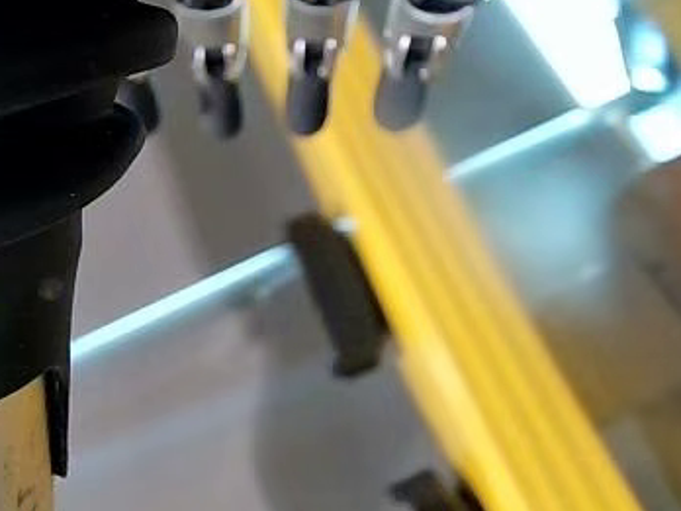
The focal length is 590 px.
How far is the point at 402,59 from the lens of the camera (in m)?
0.165

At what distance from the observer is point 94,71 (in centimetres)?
5.3

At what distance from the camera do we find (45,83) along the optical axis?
49 millimetres

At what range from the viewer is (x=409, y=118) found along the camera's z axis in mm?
212

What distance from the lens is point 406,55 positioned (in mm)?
163

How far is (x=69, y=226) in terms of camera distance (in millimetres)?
66

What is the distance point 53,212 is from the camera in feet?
0.185

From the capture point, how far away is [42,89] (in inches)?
1.93
